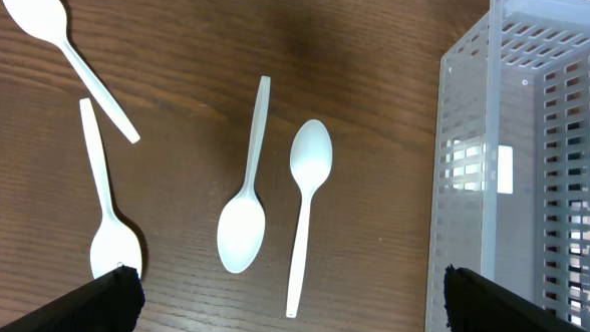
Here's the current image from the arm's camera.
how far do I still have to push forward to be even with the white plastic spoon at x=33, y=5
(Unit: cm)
Approximately 23.2 centimetres
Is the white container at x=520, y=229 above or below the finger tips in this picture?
Above
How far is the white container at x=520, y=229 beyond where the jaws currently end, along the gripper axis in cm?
Approximately 17.9 centimetres
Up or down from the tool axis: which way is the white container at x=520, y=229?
Down
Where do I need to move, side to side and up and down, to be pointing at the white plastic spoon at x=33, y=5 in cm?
Left 21.4 centimetres, up 7.8 centimetres
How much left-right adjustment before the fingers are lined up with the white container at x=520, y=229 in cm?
Right 21.8 centimetres
